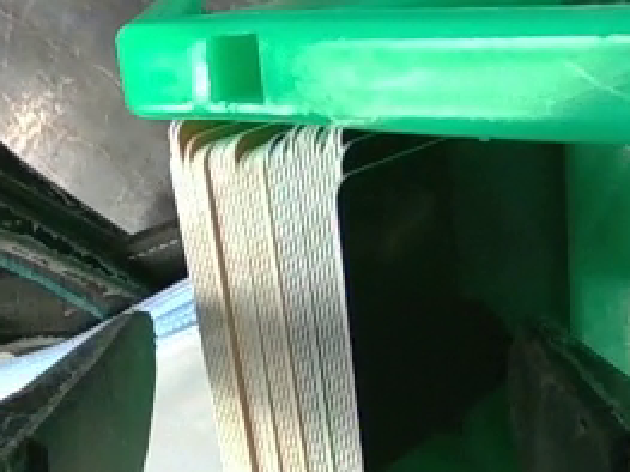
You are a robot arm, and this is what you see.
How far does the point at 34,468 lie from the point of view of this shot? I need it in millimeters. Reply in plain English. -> The camera sees the point at 34,468 at a depth of 92 millimeters.
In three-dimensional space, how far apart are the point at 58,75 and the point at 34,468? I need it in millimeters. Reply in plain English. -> The distance from the point at 58,75 to the point at 34,468 is 158 millimeters.
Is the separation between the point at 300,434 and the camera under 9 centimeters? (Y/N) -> N.
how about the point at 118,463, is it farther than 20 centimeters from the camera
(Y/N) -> N.
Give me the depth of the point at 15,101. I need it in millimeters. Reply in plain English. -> The distance from the camera to the point at 15,101 is 247 millimeters.
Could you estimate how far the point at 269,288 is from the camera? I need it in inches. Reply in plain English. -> The point at 269,288 sits 5.2 inches from the camera.
